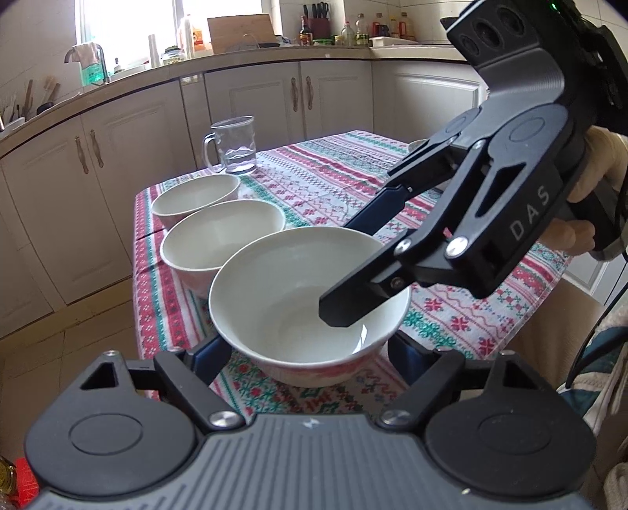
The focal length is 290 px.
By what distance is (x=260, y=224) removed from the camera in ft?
0.920

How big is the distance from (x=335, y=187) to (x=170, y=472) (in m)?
0.415

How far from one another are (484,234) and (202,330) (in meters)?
0.212

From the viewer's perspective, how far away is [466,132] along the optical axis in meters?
0.125

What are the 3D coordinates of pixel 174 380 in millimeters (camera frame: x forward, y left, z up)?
(75, 40, -34)

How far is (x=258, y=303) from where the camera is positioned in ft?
0.557

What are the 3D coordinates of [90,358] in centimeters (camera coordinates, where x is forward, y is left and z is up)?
(85.7, 85.4, -36.4)

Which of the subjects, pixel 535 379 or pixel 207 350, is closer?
pixel 535 379

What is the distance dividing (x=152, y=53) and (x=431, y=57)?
1210mm

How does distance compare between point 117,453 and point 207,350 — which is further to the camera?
point 207,350

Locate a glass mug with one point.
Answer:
[235,144]

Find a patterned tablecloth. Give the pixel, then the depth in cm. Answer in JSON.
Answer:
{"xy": [314, 176], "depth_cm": 46.1}

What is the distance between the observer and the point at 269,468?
4.3 centimetres

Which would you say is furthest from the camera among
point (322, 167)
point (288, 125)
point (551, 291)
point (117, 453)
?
point (288, 125)

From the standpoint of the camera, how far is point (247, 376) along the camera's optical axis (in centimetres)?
18.7

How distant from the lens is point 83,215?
0.833 meters

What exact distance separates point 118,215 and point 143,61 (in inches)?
33.01

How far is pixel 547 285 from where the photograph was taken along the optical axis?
0.710ft

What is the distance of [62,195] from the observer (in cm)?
74.9
